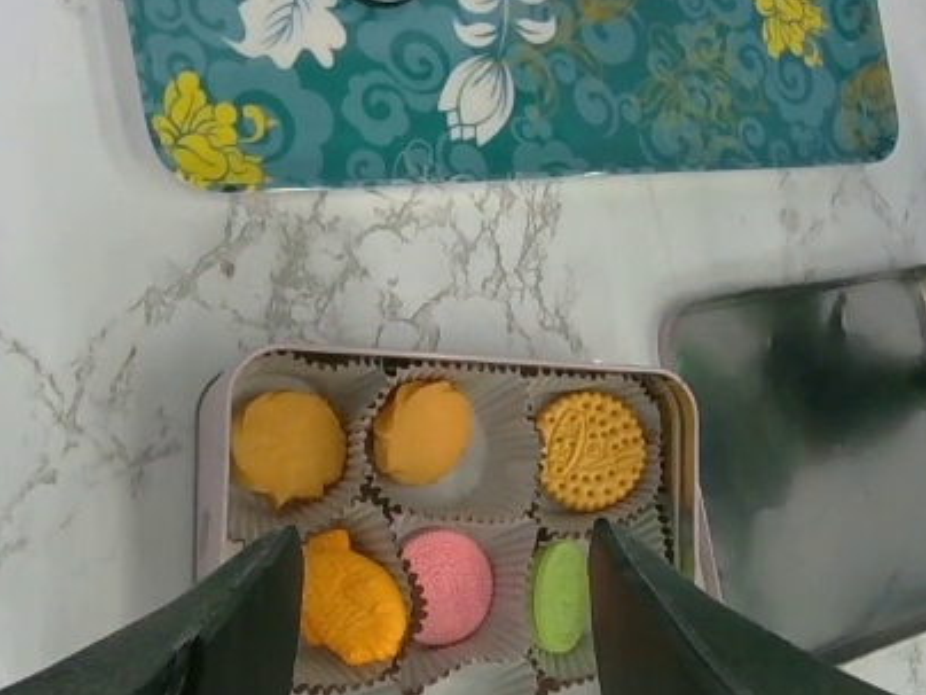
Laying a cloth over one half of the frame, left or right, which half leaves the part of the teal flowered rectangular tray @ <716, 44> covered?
right
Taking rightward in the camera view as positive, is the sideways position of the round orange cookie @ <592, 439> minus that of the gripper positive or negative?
positive
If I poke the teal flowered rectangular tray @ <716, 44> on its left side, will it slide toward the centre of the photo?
no
